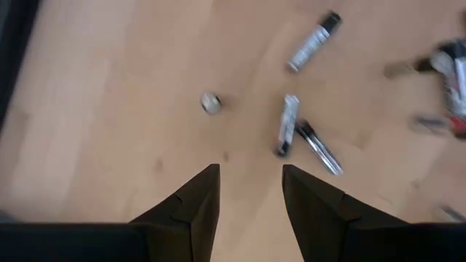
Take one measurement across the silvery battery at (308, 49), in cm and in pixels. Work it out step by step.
Real span ≈ 4.4 cm
Edges: (292, 70), (337, 14)
Span in pixels = √((337 - 292)² + (70 - 14)²) = 72 px
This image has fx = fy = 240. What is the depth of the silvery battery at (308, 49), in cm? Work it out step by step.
Distance from the camera = focal length × real span / span in pixels = 240 × 4.4 / 72 = 14.7 cm
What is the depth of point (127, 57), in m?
0.168
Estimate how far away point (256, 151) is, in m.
0.172
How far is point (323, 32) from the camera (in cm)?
14.9
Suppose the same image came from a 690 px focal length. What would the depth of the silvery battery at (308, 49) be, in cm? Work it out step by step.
Distance from the camera = focal length × real span / span in pixels = 690 × 4.4 / 72 = 42.2 cm
